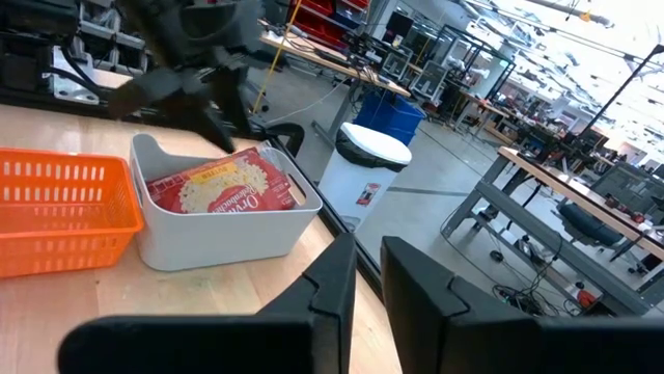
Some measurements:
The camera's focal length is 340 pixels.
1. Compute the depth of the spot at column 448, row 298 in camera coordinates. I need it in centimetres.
6.4 centimetres.
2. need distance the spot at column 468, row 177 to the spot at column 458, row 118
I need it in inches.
62.6 inches.
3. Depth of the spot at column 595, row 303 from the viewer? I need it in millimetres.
1898 millimetres.
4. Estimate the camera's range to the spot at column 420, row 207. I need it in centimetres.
292.6 centimetres.
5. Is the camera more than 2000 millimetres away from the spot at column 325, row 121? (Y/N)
Y.
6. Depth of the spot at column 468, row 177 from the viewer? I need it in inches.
171.4 inches.
